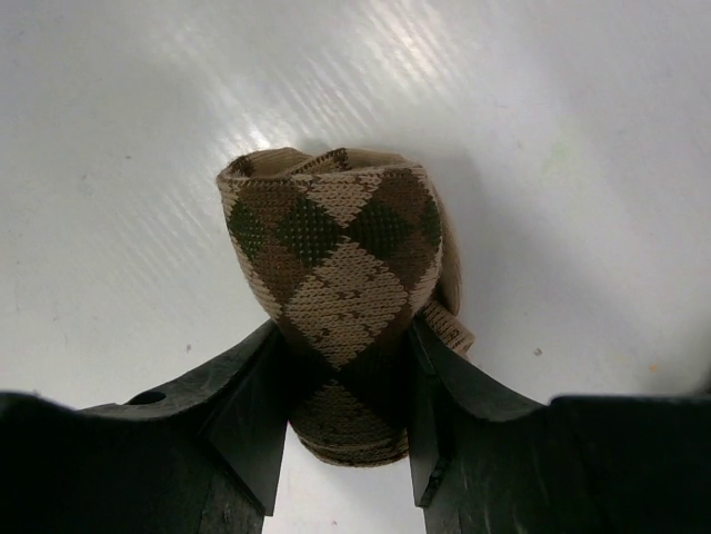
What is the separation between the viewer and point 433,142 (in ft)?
0.485

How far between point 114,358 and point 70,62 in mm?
119

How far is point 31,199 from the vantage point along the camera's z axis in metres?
0.171

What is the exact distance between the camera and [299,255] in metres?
0.103

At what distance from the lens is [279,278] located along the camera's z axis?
106 mm

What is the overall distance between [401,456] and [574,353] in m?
0.082

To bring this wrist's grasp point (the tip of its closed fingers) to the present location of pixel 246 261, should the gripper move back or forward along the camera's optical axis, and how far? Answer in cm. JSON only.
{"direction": "back", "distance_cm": 3.8}

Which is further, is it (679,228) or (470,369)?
(679,228)

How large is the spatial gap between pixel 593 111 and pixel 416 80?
5.8 centimetres

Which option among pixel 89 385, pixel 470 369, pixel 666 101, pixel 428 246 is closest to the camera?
pixel 470 369

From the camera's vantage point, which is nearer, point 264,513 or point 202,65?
point 264,513

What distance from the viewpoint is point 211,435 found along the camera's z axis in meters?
0.064

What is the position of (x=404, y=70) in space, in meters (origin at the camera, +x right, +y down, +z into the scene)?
(0.013, -0.063, 0.142)

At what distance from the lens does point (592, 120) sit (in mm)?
140

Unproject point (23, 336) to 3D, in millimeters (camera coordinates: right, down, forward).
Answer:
(-152, 32, 192)

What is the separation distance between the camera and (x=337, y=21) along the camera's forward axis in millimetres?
139

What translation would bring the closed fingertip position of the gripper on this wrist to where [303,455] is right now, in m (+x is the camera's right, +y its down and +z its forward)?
(-0.022, 0.067, 0.045)

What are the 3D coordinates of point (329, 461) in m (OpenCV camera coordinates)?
(-0.010, 0.057, 0.126)

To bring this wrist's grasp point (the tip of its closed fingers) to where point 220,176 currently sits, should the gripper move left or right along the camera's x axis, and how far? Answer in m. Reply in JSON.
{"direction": "left", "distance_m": 0.032}

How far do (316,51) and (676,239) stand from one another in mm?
138

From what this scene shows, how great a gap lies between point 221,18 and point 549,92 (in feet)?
0.361

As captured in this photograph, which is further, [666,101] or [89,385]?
[89,385]

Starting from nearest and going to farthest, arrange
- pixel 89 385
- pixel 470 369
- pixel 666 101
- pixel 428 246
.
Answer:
pixel 470 369 → pixel 428 246 → pixel 666 101 → pixel 89 385

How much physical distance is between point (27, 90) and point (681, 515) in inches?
8.25

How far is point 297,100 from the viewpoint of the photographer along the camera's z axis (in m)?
0.148

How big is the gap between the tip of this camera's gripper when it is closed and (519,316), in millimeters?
65

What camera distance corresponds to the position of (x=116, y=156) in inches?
6.36
